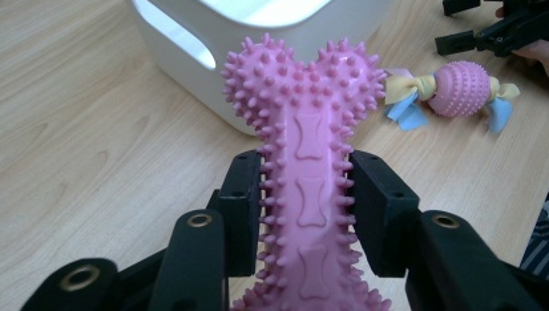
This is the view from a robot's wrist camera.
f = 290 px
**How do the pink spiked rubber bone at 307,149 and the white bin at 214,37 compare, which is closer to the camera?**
the pink spiked rubber bone

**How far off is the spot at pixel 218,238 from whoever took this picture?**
6.4cm

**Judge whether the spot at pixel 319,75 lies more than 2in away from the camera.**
yes

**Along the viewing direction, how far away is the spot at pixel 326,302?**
7.7cm

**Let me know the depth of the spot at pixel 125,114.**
28.5cm

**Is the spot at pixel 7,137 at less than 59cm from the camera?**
yes

